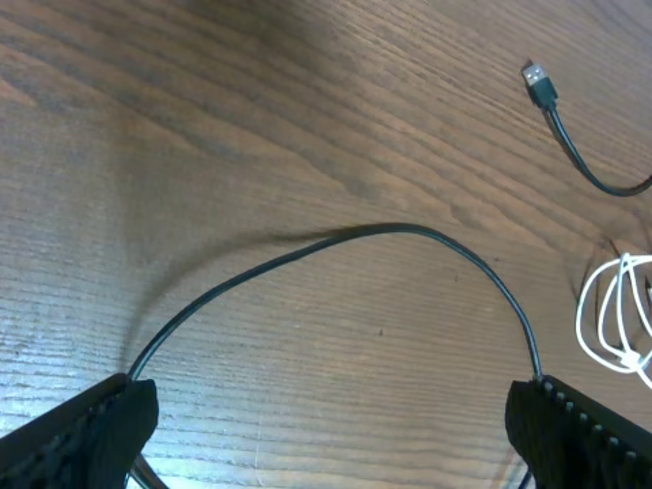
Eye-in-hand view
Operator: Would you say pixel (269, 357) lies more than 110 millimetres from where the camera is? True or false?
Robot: true
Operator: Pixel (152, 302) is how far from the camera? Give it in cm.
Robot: About 22.5 centimetres from the camera.
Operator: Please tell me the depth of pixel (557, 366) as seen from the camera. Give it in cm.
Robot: Depth: 34.5 centimetres.
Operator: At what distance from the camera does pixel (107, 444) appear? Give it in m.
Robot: About 0.083 metres from the camera.
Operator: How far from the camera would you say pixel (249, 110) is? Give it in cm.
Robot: Its depth is about 24.1 centimetres.
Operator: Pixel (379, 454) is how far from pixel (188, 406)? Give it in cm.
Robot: About 12.7 centimetres apart.
